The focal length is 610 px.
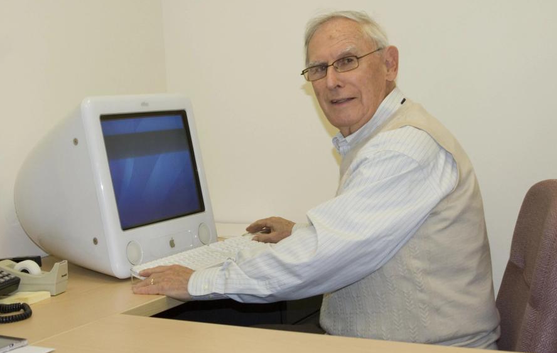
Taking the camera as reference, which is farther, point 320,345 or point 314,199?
point 314,199

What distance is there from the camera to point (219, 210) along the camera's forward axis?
261 cm

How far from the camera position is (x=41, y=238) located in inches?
70.4

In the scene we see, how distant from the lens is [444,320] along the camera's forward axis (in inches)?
54.2

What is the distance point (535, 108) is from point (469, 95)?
0.21 m

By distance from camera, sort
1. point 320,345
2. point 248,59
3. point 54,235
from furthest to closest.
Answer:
1. point 248,59
2. point 54,235
3. point 320,345

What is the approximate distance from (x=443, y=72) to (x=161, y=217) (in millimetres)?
1065

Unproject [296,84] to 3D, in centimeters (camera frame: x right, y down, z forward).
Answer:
(7, -35, 236)

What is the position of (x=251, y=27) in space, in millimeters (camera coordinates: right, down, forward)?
(-107, -587, 2432)

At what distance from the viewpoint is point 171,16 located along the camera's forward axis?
261 cm

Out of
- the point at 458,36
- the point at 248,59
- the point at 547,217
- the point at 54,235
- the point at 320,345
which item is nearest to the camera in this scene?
the point at 320,345

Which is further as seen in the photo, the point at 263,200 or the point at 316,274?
the point at 263,200

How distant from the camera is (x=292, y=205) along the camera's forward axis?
2.41 metres

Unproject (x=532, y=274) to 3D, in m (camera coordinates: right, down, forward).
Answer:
(0.55, 0.21, 1.32)

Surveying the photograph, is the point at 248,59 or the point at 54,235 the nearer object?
the point at 54,235

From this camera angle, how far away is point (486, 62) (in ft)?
6.63

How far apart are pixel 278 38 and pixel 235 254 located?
99cm

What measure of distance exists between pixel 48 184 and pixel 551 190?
1.29 metres

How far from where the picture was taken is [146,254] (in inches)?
65.7

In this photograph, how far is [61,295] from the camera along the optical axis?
1.51 m

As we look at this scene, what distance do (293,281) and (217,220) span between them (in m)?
1.29

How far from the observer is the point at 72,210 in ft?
5.43

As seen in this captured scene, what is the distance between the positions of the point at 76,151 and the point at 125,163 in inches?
5.4
